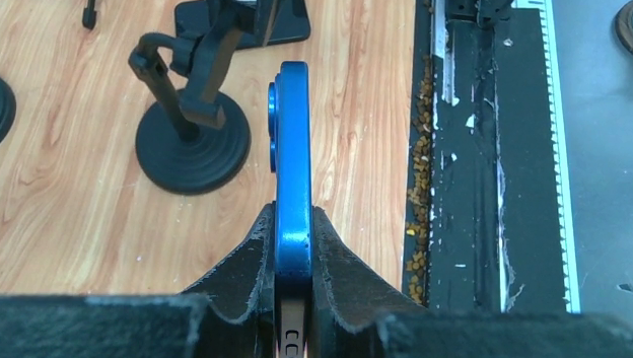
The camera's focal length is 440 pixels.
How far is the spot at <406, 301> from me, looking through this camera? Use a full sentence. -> From where the picture was taken, the spot at <406, 301> is about 7.7 centimetres away.
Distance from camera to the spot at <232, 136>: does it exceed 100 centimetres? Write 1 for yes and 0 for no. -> 0
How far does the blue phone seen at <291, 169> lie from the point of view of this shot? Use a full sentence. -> The blue phone seen at <291, 169> has a depth from the camera of 9.7 centimetres.
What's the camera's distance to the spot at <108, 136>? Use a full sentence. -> Relative to the camera, the spot at <108, 136> sits at a depth of 43.6 centimetres.
